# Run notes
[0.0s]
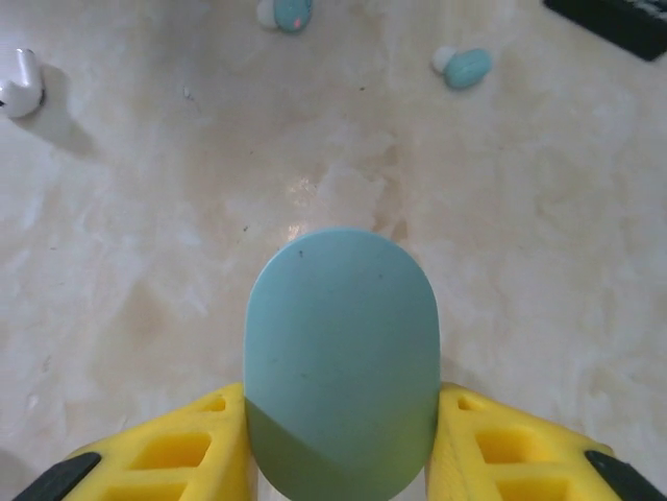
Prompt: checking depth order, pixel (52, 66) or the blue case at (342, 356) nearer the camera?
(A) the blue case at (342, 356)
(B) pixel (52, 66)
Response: (A)

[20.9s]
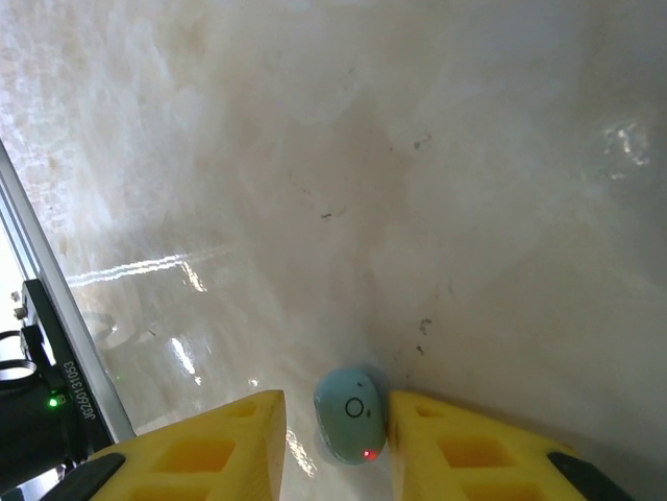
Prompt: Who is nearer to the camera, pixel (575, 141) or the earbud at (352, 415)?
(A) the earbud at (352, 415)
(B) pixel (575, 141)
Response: (B)

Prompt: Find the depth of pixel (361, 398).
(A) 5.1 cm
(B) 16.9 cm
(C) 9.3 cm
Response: (C)

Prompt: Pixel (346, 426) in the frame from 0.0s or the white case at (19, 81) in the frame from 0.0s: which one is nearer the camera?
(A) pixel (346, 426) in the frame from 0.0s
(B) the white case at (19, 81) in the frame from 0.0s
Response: (A)

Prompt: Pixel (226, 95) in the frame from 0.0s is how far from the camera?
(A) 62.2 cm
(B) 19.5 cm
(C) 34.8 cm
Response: (B)

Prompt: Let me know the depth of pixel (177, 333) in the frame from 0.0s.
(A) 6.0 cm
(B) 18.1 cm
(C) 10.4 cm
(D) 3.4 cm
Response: (B)

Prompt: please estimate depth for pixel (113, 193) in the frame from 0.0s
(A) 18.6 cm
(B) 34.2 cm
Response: (A)

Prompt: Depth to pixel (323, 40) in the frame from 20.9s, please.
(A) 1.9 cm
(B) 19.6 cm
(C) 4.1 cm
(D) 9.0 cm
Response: (D)

